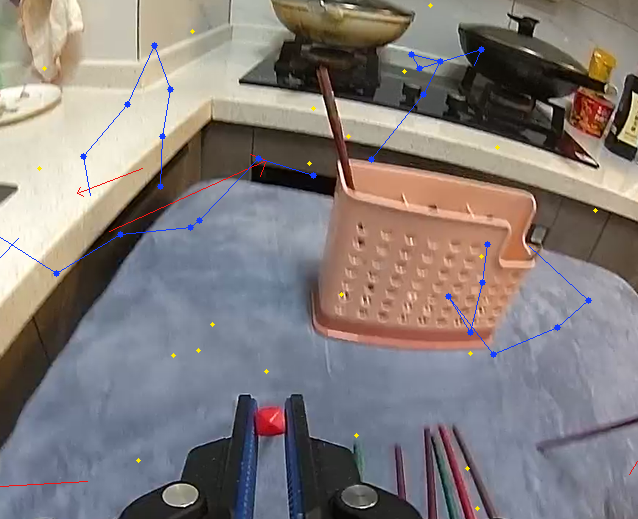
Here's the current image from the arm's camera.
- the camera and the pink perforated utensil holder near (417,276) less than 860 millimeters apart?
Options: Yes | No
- Yes
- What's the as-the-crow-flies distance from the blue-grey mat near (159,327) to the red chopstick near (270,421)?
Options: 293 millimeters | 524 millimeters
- 293 millimeters
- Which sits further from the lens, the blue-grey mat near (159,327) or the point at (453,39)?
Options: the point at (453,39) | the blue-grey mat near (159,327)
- the point at (453,39)
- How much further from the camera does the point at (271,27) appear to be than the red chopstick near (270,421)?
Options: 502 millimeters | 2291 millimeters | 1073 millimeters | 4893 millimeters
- 1073 millimeters
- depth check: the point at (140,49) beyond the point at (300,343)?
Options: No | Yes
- Yes
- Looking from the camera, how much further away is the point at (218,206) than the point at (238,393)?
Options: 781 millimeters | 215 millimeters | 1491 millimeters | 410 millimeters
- 215 millimeters
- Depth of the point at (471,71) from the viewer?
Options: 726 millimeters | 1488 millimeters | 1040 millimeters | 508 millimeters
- 1040 millimeters
